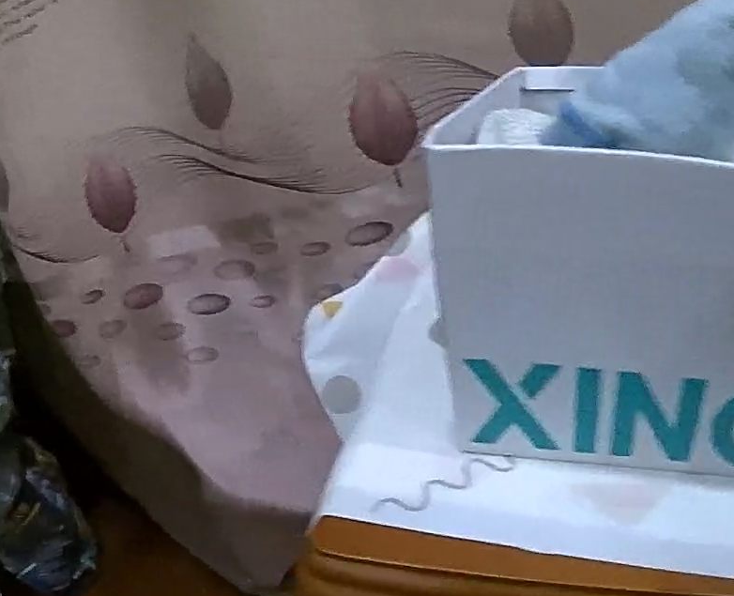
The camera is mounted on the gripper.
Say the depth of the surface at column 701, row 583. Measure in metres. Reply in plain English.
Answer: Its depth is about 0.137 metres.
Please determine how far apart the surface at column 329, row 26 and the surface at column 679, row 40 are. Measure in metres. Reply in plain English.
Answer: Roughly 0.358 metres in a straight line.
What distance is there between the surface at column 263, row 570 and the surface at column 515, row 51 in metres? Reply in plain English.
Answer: The distance is about 0.562 metres.
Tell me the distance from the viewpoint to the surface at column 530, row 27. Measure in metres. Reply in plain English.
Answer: Estimated at 0.429 metres.
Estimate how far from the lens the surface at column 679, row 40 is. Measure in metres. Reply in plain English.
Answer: I'd estimate 0.161 metres.
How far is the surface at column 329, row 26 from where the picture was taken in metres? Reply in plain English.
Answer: About 0.460 metres from the camera.
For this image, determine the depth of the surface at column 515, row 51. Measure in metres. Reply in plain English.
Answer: Close to 0.446 metres.
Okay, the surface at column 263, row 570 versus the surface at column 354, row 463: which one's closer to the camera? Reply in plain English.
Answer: It's the surface at column 354, row 463.
